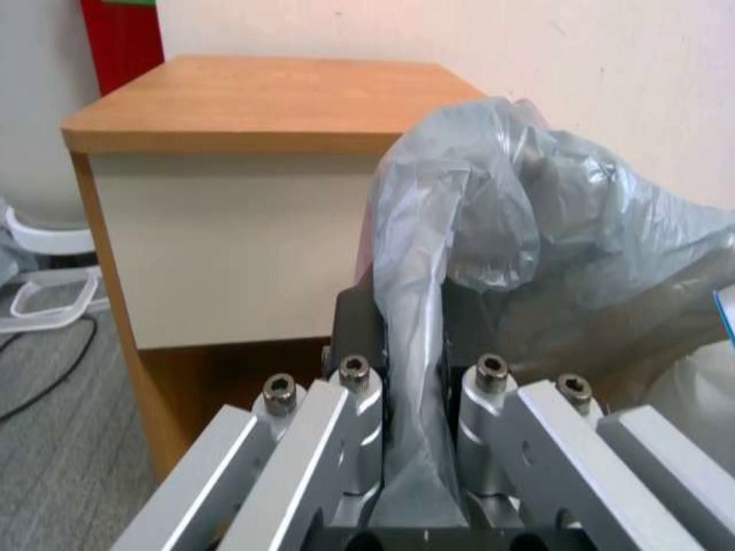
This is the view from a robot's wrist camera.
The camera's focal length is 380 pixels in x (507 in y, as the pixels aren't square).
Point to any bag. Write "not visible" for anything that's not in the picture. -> <504, 215>
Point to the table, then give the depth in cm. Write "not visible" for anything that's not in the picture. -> <252, 100>, 35.1 cm
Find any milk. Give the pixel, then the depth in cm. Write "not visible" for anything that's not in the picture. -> not visible
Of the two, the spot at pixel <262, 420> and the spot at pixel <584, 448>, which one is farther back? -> The spot at pixel <262, 420>
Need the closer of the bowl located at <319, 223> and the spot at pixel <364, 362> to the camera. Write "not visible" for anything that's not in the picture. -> not visible
